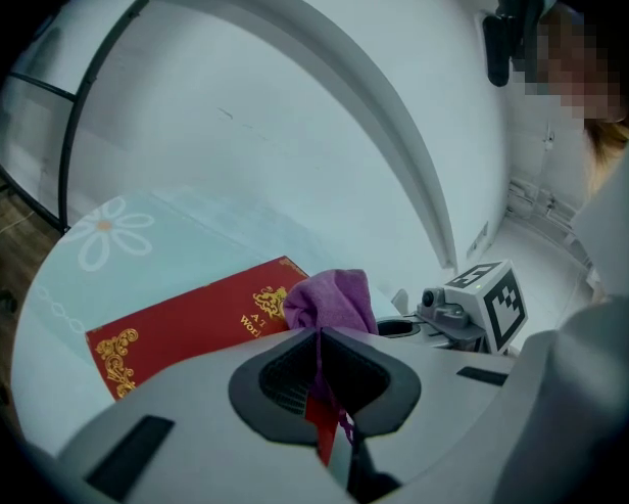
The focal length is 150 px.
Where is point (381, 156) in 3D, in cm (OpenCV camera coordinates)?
(34.7, -49.6, 69.3)

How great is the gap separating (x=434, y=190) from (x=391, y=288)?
1009mm

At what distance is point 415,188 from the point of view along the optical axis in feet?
2.849

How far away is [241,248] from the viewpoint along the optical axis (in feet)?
0.960

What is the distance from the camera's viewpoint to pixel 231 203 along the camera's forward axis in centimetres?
42.0

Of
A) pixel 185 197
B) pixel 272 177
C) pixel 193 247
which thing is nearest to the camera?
pixel 193 247

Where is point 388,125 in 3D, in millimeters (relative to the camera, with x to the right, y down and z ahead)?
(371, -639, 603)

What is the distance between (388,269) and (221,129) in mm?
1421

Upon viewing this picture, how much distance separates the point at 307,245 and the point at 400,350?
52.9cm

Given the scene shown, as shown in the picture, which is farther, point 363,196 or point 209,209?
point 363,196

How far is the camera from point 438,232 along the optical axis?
1.238 metres

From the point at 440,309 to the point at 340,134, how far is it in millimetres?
740

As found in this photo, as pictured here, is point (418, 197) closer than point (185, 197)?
No

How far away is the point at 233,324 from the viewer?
118 millimetres

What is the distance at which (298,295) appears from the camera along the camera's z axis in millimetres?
140

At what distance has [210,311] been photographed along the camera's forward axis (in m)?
0.112

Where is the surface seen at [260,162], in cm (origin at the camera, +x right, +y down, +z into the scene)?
(-21.9, -36.7, 56.0)

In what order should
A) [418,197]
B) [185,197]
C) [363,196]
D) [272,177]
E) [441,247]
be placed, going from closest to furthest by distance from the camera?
[185,197]
[272,177]
[363,196]
[418,197]
[441,247]

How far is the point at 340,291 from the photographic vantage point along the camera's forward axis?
0.447 ft

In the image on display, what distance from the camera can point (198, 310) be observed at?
104 millimetres

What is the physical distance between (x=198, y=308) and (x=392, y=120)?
95.4 cm

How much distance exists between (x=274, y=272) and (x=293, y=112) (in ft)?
2.100

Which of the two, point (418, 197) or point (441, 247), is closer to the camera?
point (418, 197)
